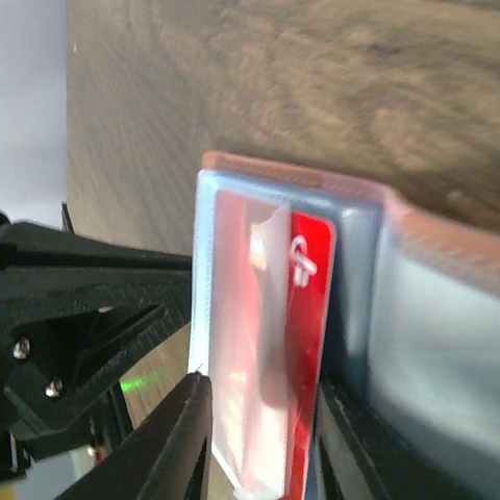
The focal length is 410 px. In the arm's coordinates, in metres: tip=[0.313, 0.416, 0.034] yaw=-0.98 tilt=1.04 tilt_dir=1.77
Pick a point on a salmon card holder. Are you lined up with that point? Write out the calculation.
Salmon card holder: pixel (477, 365)
Where the gripper would land, going straight down: (277, 392)
Offset right in the image ≈ 0.046 m
Offset up in the image ≈ 0.021 m
Image right, in the arm's axes = (cos(yaw), sin(yaw)) = (cos(-0.98), sin(-0.98)) = (0.557, -0.830)
Image up, in the arm's axes = (-sin(yaw), cos(yaw)) = (0.830, 0.557)
Move = offset right * image right + offset up * image up = 0.046 * (0.557, -0.830) + 0.021 * (0.830, 0.557) = (0.043, -0.026) m
New position = tip + move = (0.313, 0.416) + (0.043, -0.026) = (0.356, 0.390) m
Length of the move = sqrt(0.043^2 + (-0.026)^2) = 0.050 m
Lined up (within 0.02 m)? 0.050 >= 0.02, so no
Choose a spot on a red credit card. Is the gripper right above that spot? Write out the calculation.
Red credit card: pixel (313, 233)
Where the gripper would land, going straight down: (277, 392)
Offset right in the image ≈ 0.012 m
Offset up in the image ≈ 0.039 m
Image right, in the arm's axes = (cos(yaw), sin(yaw)) = (cos(-0.98), sin(-0.98)) = (0.557, -0.830)
Image up, in the arm's axes = (-sin(yaw), cos(yaw)) = (0.830, 0.557)
Move = offset right * image right + offset up * image up = 0.012 * (0.557, -0.830) + 0.039 * (0.830, 0.557) = (0.039, 0.012) m
New position = tip + move = (0.313, 0.416) + (0.039, 0.012) = (0.352, 0.428) m
Length of the move = sqrt(0.039^2 + 0.012^2) = 0.041 m
Lined up (within 0.02 m)? 0.041 >= 0.02, so no
